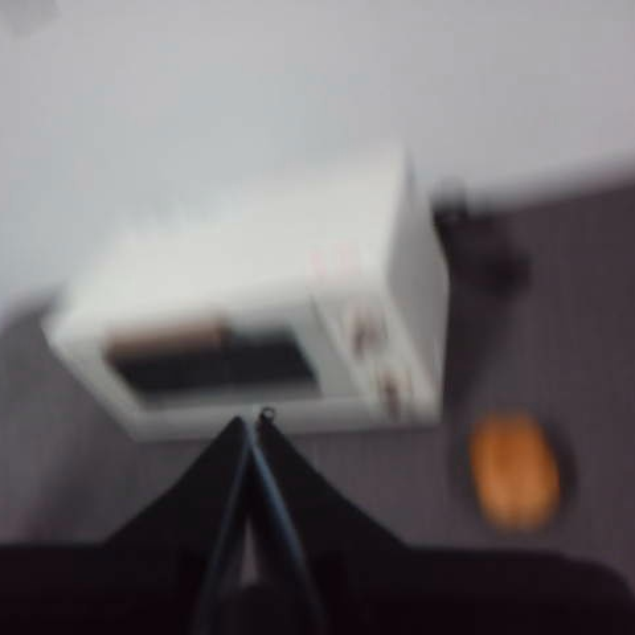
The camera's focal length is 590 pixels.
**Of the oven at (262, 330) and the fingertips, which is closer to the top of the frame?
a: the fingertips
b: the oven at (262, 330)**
b

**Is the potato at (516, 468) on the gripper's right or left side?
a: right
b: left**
a

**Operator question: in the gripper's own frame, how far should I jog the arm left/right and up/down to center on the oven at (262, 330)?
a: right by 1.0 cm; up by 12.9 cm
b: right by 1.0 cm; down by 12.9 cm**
b

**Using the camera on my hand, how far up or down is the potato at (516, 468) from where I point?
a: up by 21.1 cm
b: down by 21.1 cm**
b

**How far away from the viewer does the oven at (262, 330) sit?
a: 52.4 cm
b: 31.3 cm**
a

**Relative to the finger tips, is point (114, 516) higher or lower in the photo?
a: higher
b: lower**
b

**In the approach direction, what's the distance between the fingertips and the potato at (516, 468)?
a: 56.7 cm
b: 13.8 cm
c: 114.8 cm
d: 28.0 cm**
d

